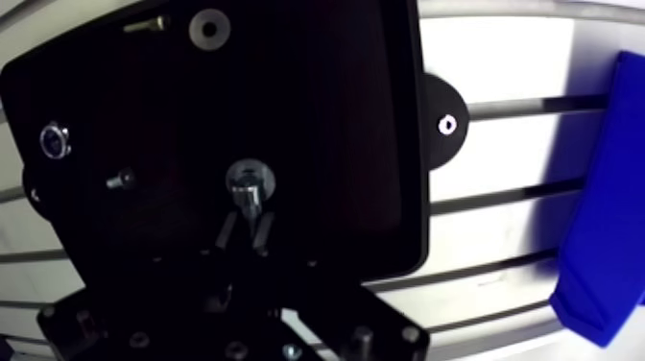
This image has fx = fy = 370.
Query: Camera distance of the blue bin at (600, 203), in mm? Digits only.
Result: 161
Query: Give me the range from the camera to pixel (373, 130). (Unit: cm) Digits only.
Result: 15.8
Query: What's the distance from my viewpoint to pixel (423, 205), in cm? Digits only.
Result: 16.3
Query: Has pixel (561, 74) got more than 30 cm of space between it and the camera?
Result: No.
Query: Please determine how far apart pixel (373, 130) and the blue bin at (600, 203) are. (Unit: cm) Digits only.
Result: 13.7
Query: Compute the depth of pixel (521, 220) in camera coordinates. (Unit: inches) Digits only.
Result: 7.4
